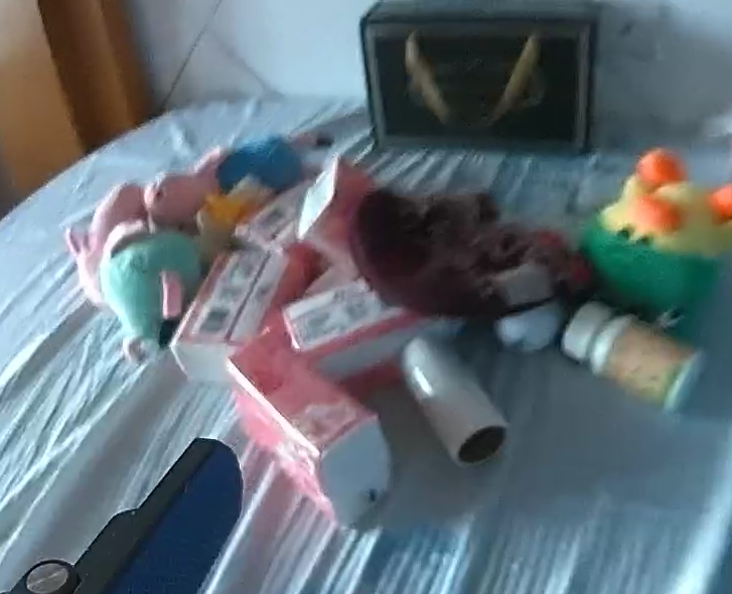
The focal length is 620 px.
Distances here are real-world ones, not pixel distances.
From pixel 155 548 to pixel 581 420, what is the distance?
402 millimetres

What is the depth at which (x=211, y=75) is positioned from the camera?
1.019m

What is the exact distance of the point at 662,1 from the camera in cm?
64.2

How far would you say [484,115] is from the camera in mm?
702

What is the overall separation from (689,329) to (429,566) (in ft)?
0.900

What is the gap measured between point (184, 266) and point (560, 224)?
14.87 inches

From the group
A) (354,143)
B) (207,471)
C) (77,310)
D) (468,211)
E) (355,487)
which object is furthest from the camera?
(354,143)

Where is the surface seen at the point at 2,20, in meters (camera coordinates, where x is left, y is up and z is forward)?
(0.706, 0.482, 0.931)

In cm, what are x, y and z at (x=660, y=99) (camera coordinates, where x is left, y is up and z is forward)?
(-38.2, 26.4, 72.7)

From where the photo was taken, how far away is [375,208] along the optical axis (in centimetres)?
51.7

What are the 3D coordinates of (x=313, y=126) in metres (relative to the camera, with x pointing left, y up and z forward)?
(0.079, 0.237, 0.853)

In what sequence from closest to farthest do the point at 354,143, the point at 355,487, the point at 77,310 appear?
the point at 355,487 → the point at 77,310 → the point at 354,143

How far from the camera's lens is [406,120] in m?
0.745

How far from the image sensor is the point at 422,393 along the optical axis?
1.474ft

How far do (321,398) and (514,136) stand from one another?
0.464 meters

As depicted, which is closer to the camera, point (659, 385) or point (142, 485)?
point (659, 385)

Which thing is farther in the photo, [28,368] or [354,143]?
[354,143]

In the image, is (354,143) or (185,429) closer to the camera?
(185,429)

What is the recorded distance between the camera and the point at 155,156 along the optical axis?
89.5cm

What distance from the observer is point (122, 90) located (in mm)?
980

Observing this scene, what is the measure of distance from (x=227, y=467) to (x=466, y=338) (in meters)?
0.421

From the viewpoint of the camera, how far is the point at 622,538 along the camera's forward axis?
36.0 centimetres

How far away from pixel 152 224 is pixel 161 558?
57.2cm
